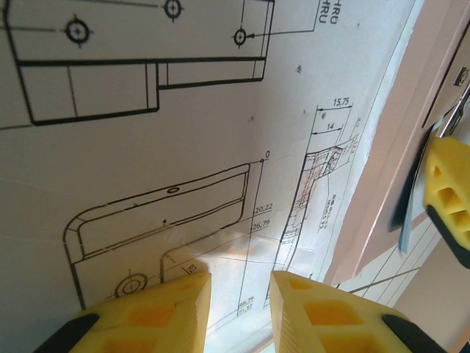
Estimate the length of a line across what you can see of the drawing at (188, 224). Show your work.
Physical span ≈ 5.0 cm
Endpoints: (69, 264), (254, 202)
Apparent span = sqrt((254 - 69)^2 + (264 - 202)^2) = 195 px
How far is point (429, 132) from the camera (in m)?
0.156
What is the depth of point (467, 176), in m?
0.148
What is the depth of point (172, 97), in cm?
5.7
